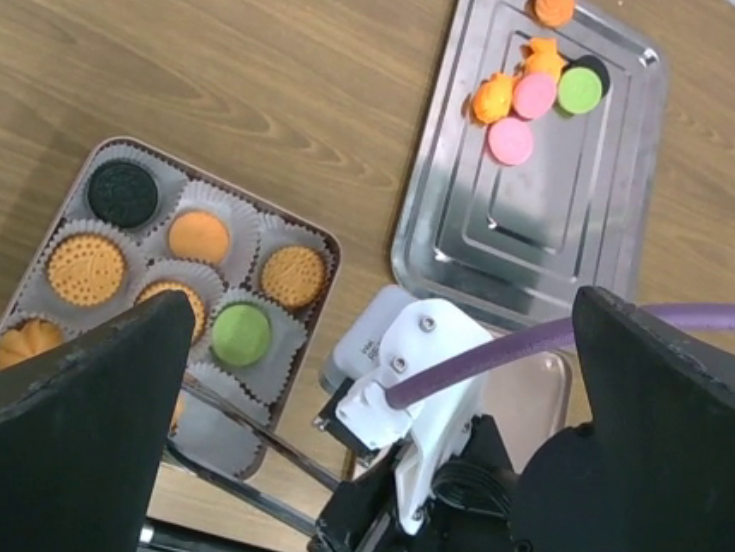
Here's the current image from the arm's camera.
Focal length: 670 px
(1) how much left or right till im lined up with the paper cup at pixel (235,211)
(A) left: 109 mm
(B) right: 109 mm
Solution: A
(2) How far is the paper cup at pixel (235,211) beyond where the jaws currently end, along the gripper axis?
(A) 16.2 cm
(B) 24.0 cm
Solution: B
